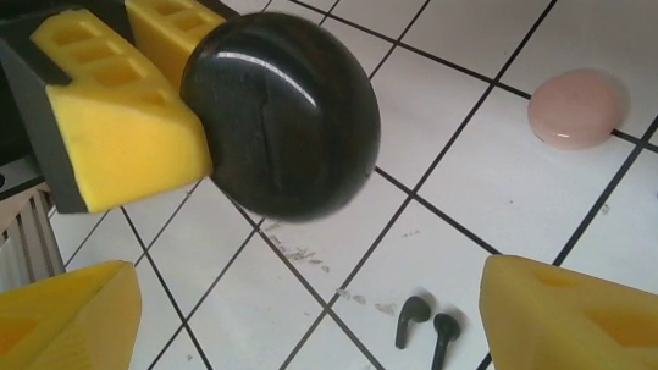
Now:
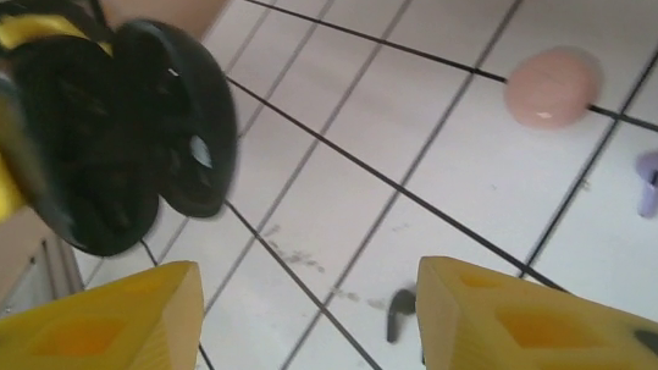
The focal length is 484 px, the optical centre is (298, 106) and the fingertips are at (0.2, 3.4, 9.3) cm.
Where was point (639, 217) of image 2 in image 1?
out of view
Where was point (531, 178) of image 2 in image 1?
[550, 196]
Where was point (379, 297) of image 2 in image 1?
[387, 301]
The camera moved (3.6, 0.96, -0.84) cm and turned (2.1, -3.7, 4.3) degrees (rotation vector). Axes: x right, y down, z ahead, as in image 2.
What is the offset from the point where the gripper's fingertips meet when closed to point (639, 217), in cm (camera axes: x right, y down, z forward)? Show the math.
Same point in image 1: out of view, so can't triangulate
Depth ≈ 24.0 cm
Right of the camera ≈ 17.1 cm
Down from the camera ≈ 5.6 cm
Offset = (right, down, depth) − fingertips = (17.1, 5.6, 24.0) − (0.2, 3.4, 9.3) = (16.9, 2.2, 14.7) cm
Would closing now pinch that exact spot? no
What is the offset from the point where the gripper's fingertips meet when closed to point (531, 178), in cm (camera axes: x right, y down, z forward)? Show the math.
Same point in image 1: (550, 196)
Lens distortion: small
Corrected for the turn = (550, 196) rotated by (-2.1, 3.7, -4.3) degrees = (600, 197)
Shift in x = 600 − 531 = 69 px
Pixels from centre = 600 − 298 = 302 px
Depth = (focal length × move right − pixels from centre × move ahead) ÷ shift = (484 × 3.6 − 302 × (-0.84)) ÷ 69 = (1742.4 − (-253.68)) ÷ 69 = 1996.08 ÷ 69 = 28.9 cm
Right of the camera = (x − centre x) × depth ÷ focal length = (531 − 298) × 28.9 ÷ 484 = 13.9 cm
Down from the camera = (y − centre y) × depth ÷ focal length = (178 − 106) × 28.9 ÷ 484 = 4.3 cm
Offset = (right, down, depth) − fingertips = (13.9, 4.3, 28.9) − (0.2, 3.4, 9.3) = (13.7, 0.9, 19.6) cm
Would closing now pinch that exact spot? no
